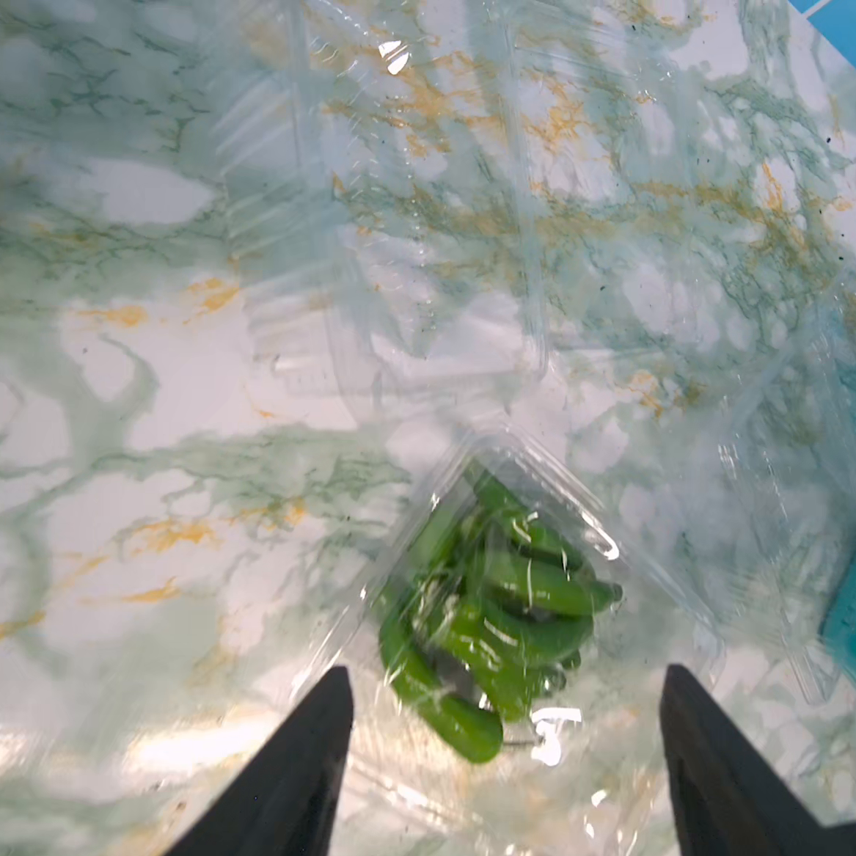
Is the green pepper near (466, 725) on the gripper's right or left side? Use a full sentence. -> With respect to the fingers, the green pepper near (466, 725) is located on the left.
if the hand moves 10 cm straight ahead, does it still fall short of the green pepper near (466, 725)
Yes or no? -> no
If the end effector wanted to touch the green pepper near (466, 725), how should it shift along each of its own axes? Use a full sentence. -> Using the gripper's own axes, the move from the fingertips to the green pepper near (466, 725) is 1.3 cm to the left, 13.1 cm down and 7.7 cm forward.
